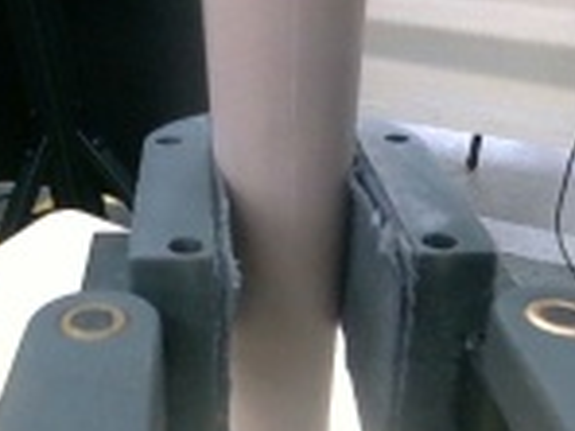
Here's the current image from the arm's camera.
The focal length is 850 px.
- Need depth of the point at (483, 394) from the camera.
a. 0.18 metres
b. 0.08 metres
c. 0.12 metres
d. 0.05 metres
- b. 0.08 metres
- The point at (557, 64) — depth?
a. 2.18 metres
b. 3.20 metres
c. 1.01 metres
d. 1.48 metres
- d. 1.48 metres
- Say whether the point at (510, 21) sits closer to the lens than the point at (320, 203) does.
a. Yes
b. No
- b. No
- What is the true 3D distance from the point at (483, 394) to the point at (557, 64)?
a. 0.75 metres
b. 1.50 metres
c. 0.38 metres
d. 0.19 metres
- b. 1.50 metres
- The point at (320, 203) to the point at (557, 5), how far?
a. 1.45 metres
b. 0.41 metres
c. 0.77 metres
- a. 1.45 metres
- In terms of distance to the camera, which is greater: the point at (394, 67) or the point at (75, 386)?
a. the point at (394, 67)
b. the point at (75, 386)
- a. the point at (394, 67)
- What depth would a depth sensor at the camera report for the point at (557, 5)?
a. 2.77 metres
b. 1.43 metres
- b. 1.43 metres
